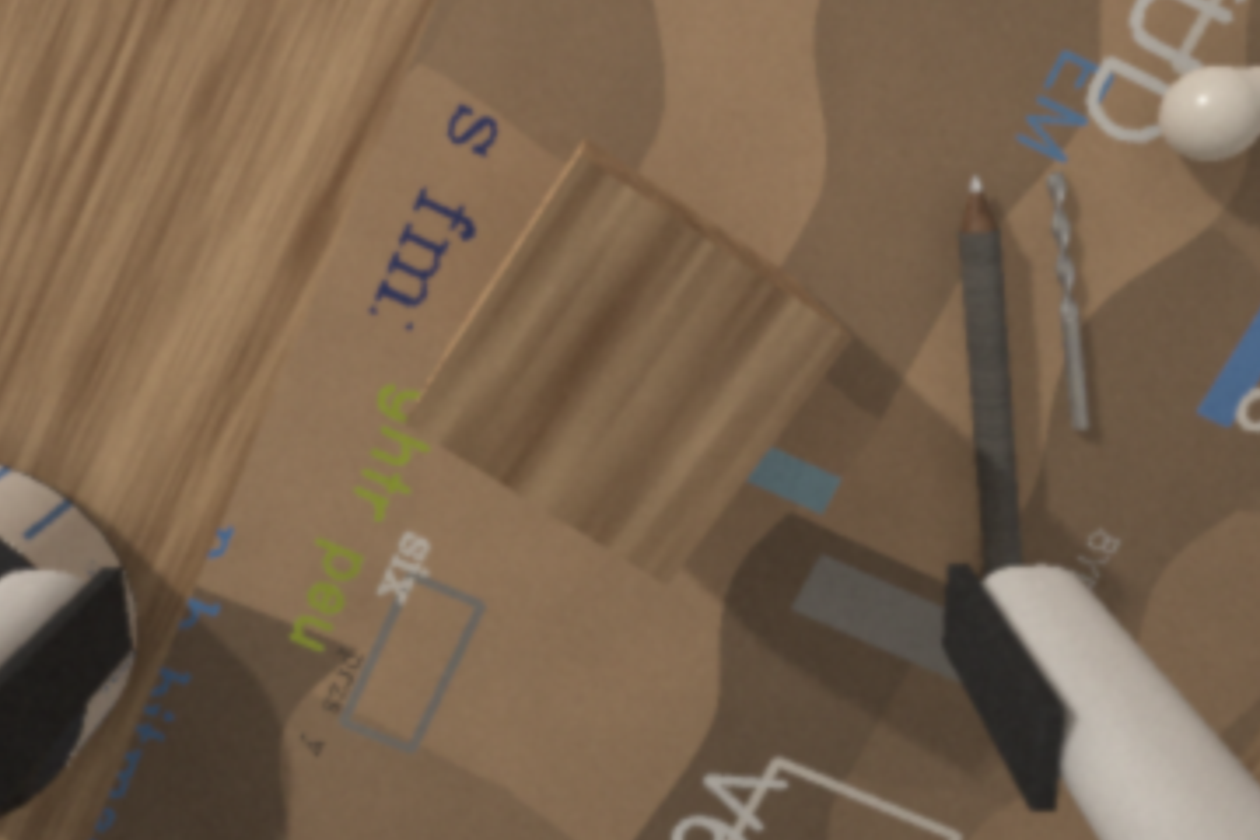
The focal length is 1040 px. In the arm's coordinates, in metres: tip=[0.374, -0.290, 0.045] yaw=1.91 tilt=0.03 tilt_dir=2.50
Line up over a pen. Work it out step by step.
Pen: pixel (988, 383)
Going straight down, the gripper lands at: (565, 358)
Error right in the image ≈ 0.097 m
Error up in the image ≈ -0.022 m
Image right, in the arm's axes = (cos(yaw), sin(yaw)) = (cos(1.91), sin(1.91)) = (-0.333, 0.943)
Image up, in the arm's axes = (-sin(yaw), cos(yaw)) = (-0.943, -0.333)
Move = error right * image right + error up * image up = 0.097 * (-0.333, 0.943) + (-0.022) * (-0.943, -0.333) = (-0.012, 0.099) m
Target = tip + move = (0.374, -0.290) + (-0.012, 0.099) = (0.362, -0.191) m
Length of the move = sqrt((-0.012)^2 + 0.099^2) = 0.100 m
Lined up already (within 0.02 m)? 0.100 >= 0.02, so no
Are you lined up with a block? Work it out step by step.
Block: pixel (628, 365)
Going straight down, the gripper lands at: (565, 358)
Error right in the image ≈ 0.011 m
Error up in the image ≈ -0.001 m
Image right, in the arm's axes = (cos(yaw), sin(yaw)) = (cos(1.91), sin(1.91)) = (-0.333, 0.943)
Image up, in the arm's axes = (-sin(yaw), cos(yaw)) = (-0.943, -0.333)
Move = error right * image right + error up * image up = 0.011 * (-0.333, 0.943) + (-0.001) * (-0.943, -0.333) = (-0.003, 0.011) m
Target = tip + move = (0.374, -0.290) + (-0.003, 0.011) = (0.371, -0.279) m
Length of the move = sqrt((-0.003)^2 + 0.011^2) = 0.011 m
Lined up (within 0.02 m)? 0.011 < 0.02, so yes
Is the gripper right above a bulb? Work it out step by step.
Bulb: pixel (1244, 103)
Going straight down, the gripper lands at: (565, 358)
Error right in the image ≈ 0.143 m
Error up in the image ≈ 0.043 m
Image right, in the arm's axes = (cos(yaw), sin(yaw)) = (cos(1.91), sin(1.91)) = (-0.333, 0.943)
Image up, in the arm's axes = (-sin(yaw), cos(yaw)) = (-0.943, -0.333)
Move = error right * image right + error up * image up = 0.143 * (-0.333, 0.943) + 0.043 * (-0.943, -0.333) = (-0.088, 0.121) m
Target = tip + move = (0.374, -0.290) + (-0.088, 0.121) = (0.286, -0.169) m
Length of the move = sqrt((-0.088)^2 + 0.121^2) = 0.150 m
Lined up (within 0.02 m)? 0.150 >= 0.02, so no
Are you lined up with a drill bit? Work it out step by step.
Drill bit: pixel (1069, 309)
Going straight down, the gripper lands at: (565, 358)
Error right in the image ≈ 0.118 m
Error up in the image ≈ -0.006 m (as if seen from straight overhead; perspective puts the point's pixel above the landing spot)
Image right, in the arm's axes = (cos(yaw), sin(yaw)) = (cos(1.91), sin(1.91)) = (-0.333, 0.943)
Image up, in the arm's axes = (-sin(yaw), cos(yaw)) = (-0.943, -0.333)
Move = error right * image right + error up * image up = 0.118 * (-0.333, 0.943) + (-0.006) * (-0.943, -0.333) = (-0.034, 0.113) m
Target = tip + move = (0.374, -0.290) + (-0.034, 0.113) = (0.340, -0.177) m
Length of the move = sqrt((-0.034)^2 + 0.113^2) = 0.118 m
Lined up (within 0.02 m)? 0.118 >= 0.02, so no
